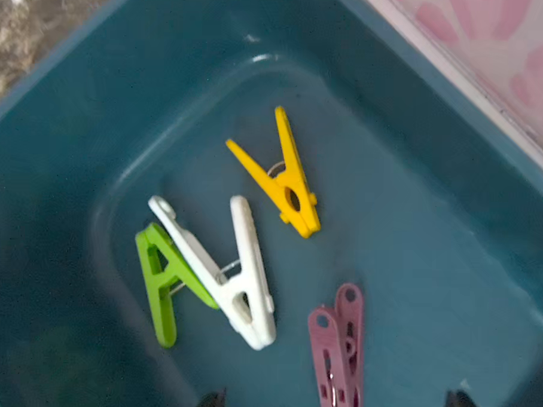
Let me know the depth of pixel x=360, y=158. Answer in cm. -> 18.0 cm.
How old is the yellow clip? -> I can't tell its age from the photo.
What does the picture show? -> Four plastic clothespins in yellow, white, green and a pinkish purple lie in a dark blue-green bin.
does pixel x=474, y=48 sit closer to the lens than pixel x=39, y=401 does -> No.
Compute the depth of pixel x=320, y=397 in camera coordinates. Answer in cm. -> 17.0 cm.
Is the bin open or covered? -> It's open at the top.
